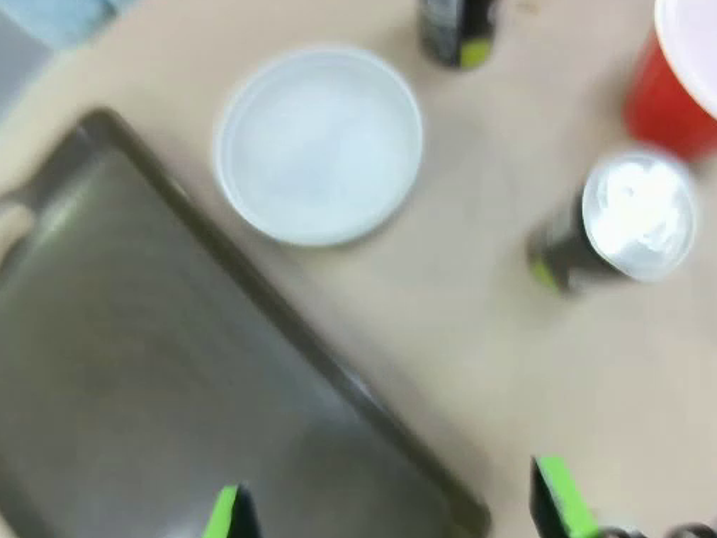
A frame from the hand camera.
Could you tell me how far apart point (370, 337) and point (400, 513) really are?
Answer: 0.109 m
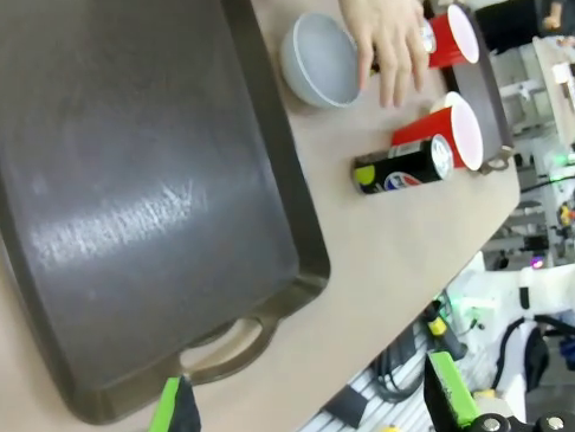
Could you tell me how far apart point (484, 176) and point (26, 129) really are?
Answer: 0.850 m
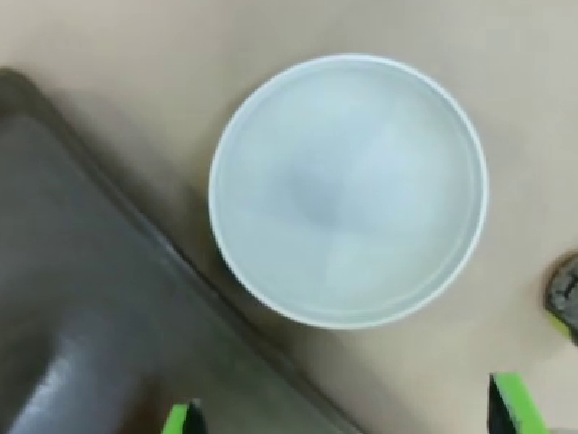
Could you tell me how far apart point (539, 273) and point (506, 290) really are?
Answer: 0.021 m
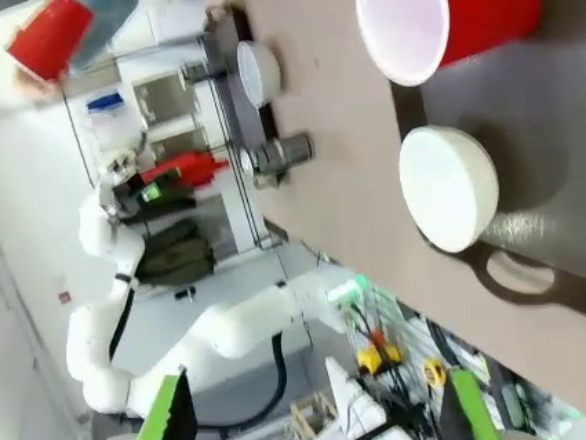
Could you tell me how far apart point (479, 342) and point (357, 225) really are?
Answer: 0.287 m
